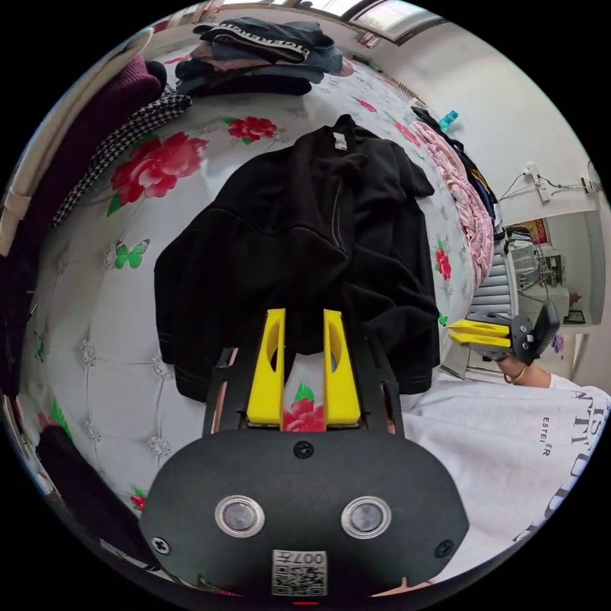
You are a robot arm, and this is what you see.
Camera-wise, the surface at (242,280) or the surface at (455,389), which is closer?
The surface at (242,280)

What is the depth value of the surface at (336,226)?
7.1 inches

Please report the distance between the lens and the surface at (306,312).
7.1 inches

